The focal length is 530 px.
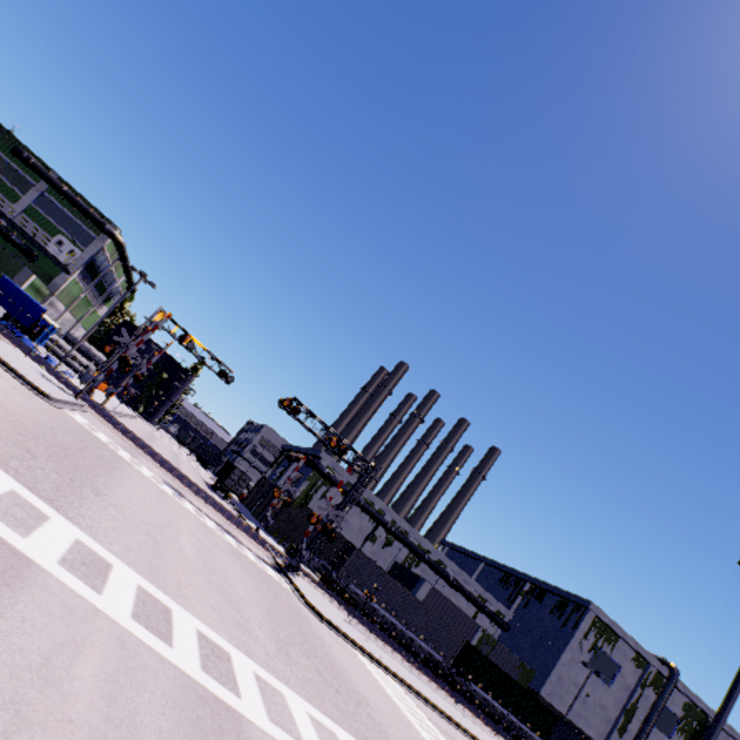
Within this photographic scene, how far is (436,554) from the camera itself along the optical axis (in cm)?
6237

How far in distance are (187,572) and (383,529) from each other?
49.9 m

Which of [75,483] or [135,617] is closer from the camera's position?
[135,617]

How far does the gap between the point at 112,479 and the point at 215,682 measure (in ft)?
35.8

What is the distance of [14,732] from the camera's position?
3.85 meters

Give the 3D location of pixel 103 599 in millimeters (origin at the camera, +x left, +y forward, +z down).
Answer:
(4040, 7520, 3480)

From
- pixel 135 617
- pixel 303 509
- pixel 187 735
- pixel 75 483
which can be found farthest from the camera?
pixel 303 509

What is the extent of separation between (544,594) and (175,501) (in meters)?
53.6

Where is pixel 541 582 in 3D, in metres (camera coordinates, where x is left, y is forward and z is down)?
(-19.67, 64.30, 25.24)

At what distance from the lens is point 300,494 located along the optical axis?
57577mm

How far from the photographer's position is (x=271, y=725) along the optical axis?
8.16 meters

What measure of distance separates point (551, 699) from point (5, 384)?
59249mm

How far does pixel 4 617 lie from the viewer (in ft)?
16.8

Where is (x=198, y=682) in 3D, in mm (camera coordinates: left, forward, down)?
(2559, 7474, 4639)

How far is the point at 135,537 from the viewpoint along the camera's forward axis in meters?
12.3

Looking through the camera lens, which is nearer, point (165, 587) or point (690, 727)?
point (165, 587)

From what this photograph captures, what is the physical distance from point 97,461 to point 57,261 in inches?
1644

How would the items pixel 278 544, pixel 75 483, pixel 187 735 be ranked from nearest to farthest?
1. pixel 187 735
2. pixel 75 483
3. pixel 278 544

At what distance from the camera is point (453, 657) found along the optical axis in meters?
43.5

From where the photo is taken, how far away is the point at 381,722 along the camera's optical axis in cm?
1463

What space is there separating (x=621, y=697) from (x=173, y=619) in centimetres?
6533

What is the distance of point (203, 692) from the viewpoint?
7.30 metres

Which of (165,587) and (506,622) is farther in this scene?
(506,622)
